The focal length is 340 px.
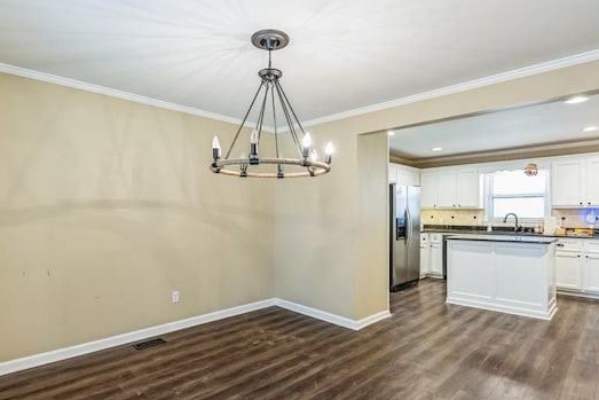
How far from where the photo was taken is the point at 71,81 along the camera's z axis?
10.3ft

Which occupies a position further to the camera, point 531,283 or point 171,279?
point 531,283

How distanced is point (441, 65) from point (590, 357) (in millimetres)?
3116

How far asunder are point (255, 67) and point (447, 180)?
231 inches

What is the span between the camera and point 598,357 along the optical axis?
3.47 meters

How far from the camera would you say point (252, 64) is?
9.55ft

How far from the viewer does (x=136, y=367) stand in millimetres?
2951

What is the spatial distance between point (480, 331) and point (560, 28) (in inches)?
125

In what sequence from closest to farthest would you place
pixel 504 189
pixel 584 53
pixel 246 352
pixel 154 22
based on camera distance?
pixel 154 22 → pixel 584 53 → pixel 246 352 → pixel 504 189

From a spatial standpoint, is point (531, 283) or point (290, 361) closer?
point (290, 361)

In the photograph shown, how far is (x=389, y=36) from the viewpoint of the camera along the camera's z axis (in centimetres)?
248

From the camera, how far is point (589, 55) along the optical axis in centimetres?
279

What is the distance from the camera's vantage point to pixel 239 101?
385cm

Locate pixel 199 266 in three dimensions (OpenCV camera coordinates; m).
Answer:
(-1.24, 0.82, 4.15)

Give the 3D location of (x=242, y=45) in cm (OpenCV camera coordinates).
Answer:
(-43, -115, 258)

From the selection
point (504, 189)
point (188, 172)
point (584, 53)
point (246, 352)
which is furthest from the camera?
point (504, 189)

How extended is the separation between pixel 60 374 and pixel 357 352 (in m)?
2.72

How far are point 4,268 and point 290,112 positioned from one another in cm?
332

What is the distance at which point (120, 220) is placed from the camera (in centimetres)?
346

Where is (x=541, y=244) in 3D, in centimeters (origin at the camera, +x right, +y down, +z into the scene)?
(314, 59, 471)

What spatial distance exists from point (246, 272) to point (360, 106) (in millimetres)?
2598

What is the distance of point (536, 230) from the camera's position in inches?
261

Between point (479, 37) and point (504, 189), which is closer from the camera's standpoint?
point (479, 37)
